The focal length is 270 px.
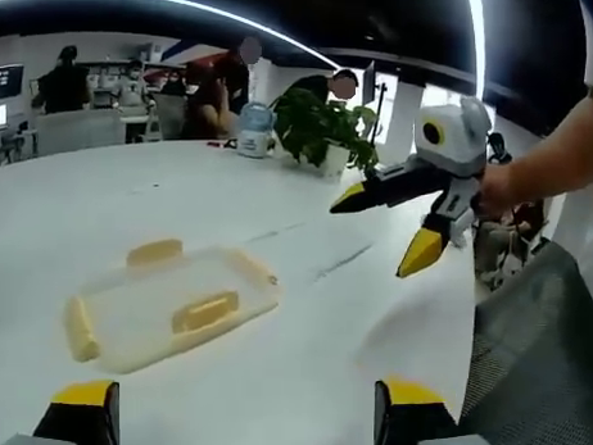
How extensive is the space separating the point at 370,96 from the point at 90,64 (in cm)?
508.3

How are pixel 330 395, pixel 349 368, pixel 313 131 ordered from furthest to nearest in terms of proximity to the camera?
pixel 313 131 → pixel 349 368 → pixel 330 395

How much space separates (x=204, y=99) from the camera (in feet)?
5.08

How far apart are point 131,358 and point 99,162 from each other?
699 millimetres

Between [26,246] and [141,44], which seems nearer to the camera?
[26,246]

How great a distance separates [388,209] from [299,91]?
49.7cm

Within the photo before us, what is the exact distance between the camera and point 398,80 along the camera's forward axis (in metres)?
5.12

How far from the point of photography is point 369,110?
876mm

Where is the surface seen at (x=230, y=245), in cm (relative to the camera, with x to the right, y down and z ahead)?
(-8.4, 2.9, 33.8)

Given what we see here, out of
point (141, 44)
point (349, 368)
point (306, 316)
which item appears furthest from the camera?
point (141, 44)

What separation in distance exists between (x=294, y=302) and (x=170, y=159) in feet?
2.16

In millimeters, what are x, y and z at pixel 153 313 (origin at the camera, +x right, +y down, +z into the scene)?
(-121, 76, 199)

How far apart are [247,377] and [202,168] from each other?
62.0 cm

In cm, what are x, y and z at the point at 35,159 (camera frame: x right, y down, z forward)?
(-87.4, -26.6, 59.3)

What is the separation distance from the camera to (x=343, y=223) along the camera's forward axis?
0.52 m

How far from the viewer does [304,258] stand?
354mm

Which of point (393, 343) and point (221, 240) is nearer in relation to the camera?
point (393, 343)

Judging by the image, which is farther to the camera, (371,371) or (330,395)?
(371,371)

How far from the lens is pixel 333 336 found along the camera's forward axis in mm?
231

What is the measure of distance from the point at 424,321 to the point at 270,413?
22.0cm

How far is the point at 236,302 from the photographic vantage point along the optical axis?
20.8 centimetres

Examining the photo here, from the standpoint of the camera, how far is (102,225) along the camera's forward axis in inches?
12.24

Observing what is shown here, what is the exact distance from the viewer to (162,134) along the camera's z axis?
5.547ft
